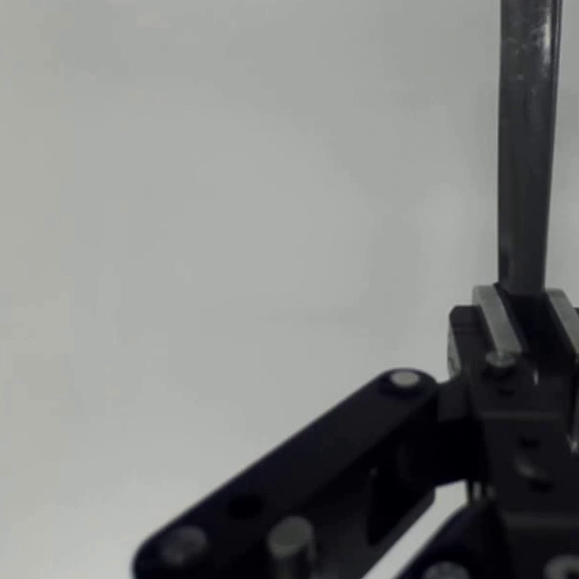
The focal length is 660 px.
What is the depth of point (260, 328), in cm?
25.4
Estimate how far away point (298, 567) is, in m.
0.09
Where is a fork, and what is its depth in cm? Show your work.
Pixel: (529, 99)
Endpoints: (499, 100), (556, 100)
Apparent size = 556 − 499 = 57 px
True size ≈ 1.3 cm
Distance = focal length × true size ÷ apparent size = 660 × 1.3 ÷ 57 = 15.1 cm
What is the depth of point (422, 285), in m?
0.23
